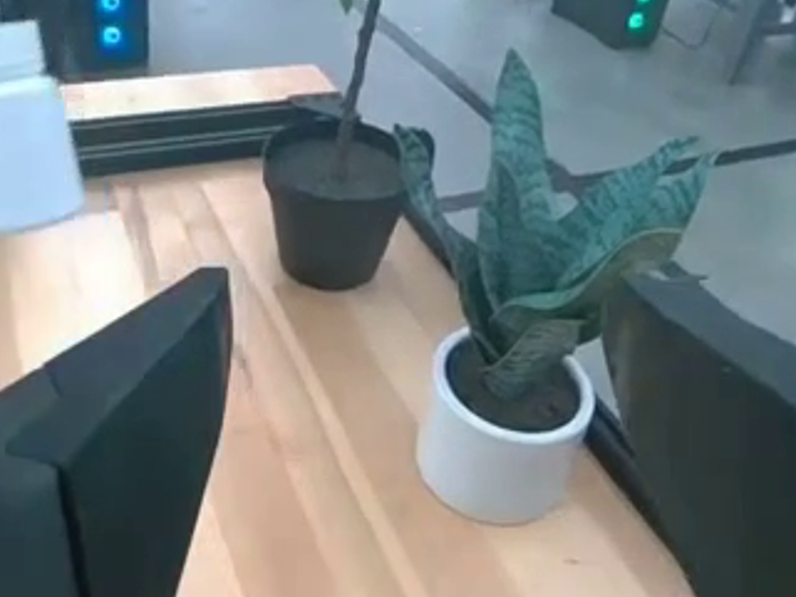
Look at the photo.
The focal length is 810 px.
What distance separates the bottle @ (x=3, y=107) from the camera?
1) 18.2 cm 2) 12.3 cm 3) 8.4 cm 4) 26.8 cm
4

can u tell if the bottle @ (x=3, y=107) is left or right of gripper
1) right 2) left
2

